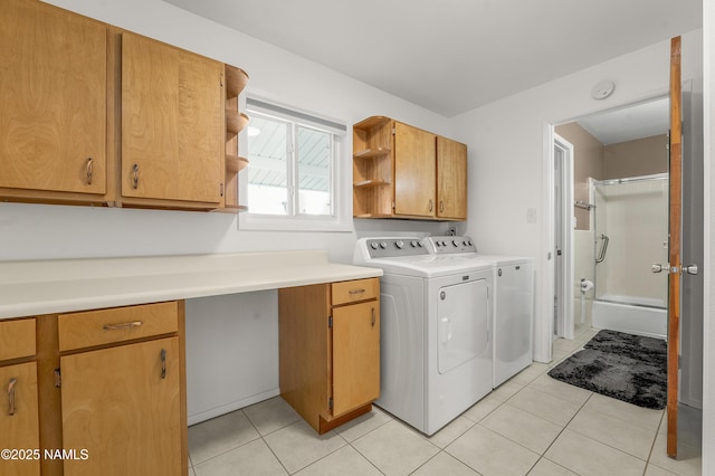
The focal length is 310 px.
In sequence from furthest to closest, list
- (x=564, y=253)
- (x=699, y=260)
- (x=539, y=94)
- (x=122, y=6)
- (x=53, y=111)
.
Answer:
(x=564, y=253), (x=539, y=94), (x=699, y=260), (x=122, y=6), (x=53, y=111)

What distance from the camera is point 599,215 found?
4.43 meters

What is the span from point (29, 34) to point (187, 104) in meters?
0.56

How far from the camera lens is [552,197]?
2.81 m

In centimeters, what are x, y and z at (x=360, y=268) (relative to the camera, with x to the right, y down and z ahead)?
(2, 20, 197)

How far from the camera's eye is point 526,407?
2029 millimetres

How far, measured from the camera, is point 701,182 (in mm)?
1974

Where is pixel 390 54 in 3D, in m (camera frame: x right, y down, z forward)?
(0.25, -1.38, 2.31)

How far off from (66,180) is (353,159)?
72.8 inches

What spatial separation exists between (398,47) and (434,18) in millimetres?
359

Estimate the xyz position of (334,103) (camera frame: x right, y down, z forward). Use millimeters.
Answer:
(-188, -1105, 2521)

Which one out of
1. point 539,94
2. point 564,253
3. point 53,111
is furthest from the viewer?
point 564,253

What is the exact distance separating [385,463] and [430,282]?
3.09ft

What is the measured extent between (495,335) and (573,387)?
72 cm

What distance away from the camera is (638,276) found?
4.22m

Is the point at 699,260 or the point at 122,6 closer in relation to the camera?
the point at 122,6

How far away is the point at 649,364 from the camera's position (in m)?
2.65

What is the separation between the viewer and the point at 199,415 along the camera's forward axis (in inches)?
74.4

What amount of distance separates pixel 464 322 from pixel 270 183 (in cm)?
171

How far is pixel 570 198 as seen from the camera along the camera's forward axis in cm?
343

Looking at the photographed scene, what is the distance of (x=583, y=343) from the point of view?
3.23m

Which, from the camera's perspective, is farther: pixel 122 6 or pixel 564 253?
pixel 564 253

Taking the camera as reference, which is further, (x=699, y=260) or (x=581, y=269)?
(x=581, y=269)
